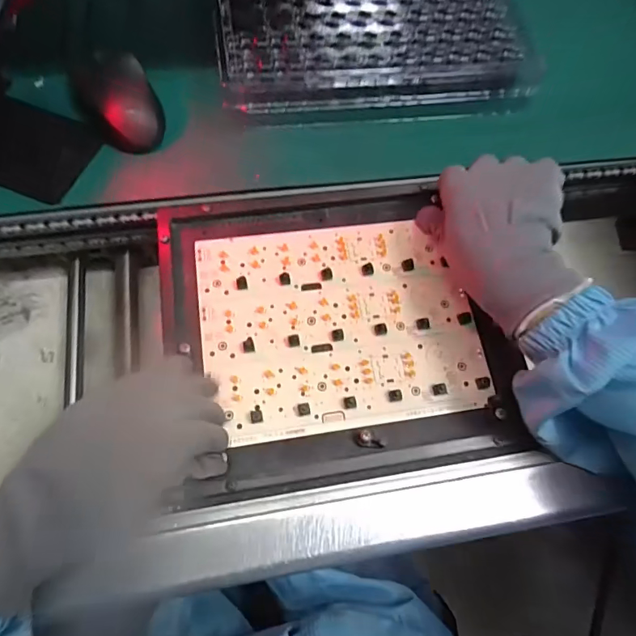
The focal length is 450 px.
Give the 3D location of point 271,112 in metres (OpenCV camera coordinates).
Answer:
(-0.041, -0.181, 0.395)

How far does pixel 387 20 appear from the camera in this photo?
41.4cm

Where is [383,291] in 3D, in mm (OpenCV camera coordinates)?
(54, -22, 371)

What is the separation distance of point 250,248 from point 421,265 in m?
0.14

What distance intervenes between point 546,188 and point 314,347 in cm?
19.9

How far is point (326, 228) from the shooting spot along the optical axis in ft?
1.28

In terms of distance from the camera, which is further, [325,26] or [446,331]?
[325,26]

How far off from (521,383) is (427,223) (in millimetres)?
159

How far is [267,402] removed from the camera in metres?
0.33

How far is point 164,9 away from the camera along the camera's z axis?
46.1 cm

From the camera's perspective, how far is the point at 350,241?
15.24 inches

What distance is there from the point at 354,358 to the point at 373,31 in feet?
0.98

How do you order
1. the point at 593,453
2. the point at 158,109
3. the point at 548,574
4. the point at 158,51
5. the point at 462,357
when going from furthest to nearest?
the point at 548,574 → the point at 158,51 → the point at 158,109 → the point at 462,357 → the point at 593,453

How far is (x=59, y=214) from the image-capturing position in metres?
0.37

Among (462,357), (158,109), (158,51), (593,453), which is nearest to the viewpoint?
(593,453)

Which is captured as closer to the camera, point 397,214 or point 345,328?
point 345,328

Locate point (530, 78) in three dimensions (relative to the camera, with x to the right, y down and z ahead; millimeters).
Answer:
(191, -216, 405)

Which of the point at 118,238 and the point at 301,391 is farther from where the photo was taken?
the point at 118,238

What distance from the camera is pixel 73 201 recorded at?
0.37m

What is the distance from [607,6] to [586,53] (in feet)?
0.17

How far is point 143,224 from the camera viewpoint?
391 mm

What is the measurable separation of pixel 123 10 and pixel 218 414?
16.26 inches

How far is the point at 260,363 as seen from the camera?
13.55 inches
